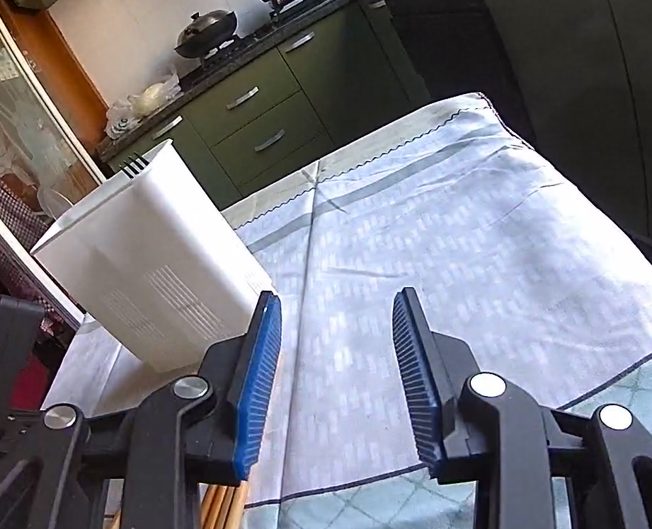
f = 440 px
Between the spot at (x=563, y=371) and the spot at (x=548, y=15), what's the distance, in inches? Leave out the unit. 32.8
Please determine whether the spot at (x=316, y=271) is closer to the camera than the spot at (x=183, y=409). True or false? false
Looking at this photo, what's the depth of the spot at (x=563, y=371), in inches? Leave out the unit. 7.5
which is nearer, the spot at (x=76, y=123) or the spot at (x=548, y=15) spot at (x=548, y=15)
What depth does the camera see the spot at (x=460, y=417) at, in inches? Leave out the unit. 3.0
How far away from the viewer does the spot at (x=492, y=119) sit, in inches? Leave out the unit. 15.7
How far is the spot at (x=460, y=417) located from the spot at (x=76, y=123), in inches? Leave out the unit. 79.0
